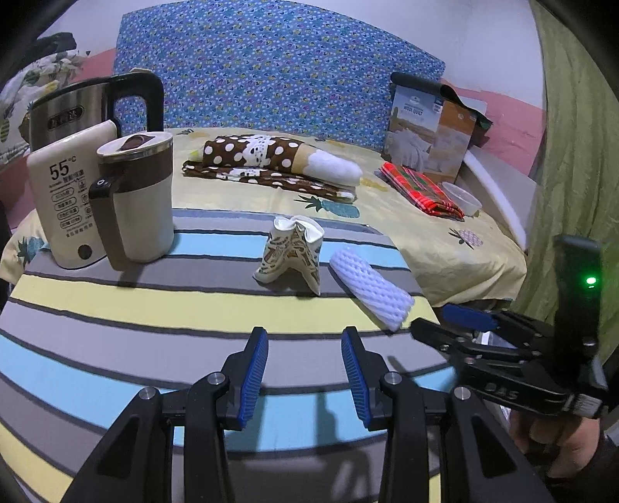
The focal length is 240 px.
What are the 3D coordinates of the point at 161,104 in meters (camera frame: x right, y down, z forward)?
(-0.180, -0.207, 0.198)

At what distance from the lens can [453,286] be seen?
612 mm

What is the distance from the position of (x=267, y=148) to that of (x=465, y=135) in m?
1.041

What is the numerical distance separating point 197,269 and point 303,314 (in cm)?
12.5

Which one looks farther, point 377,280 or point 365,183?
point 365,183

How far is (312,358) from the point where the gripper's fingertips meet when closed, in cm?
7.5

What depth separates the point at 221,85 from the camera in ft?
2.846

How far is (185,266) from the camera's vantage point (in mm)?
241

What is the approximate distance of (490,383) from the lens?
0.092 m

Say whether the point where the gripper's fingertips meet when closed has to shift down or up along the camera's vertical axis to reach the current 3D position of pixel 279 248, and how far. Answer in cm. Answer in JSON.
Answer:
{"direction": "up", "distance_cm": 5.5}

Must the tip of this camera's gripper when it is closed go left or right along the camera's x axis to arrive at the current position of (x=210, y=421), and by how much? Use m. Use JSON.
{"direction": "left", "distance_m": 0.028}

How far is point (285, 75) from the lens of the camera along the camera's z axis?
90.7 centimetres

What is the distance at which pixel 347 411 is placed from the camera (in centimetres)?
16.3

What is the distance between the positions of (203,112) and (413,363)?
1.334m

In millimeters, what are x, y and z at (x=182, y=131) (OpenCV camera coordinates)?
(-612, -692, 909)

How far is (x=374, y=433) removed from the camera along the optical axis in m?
0.151

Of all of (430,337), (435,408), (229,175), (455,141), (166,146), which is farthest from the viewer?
(455,141)

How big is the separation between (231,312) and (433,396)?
0.185 metres

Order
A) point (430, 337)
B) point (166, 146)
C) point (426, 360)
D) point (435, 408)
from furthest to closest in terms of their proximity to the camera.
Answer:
point (426, 360) > point (166, 146) > point (430, 337) > point (435, 408)

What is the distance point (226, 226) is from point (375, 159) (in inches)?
43.84

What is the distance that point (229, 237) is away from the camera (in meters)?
0.294

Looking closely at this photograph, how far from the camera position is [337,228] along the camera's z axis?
0.370 m

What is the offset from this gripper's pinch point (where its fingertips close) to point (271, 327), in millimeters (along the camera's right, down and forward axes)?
(-32, 15, 79)

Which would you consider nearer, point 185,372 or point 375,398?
point 375,398

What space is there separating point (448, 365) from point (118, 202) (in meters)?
0.368

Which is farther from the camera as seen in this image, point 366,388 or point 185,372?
point 185,372

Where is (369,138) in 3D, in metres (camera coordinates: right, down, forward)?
(0.375, -0.802, 1.239)
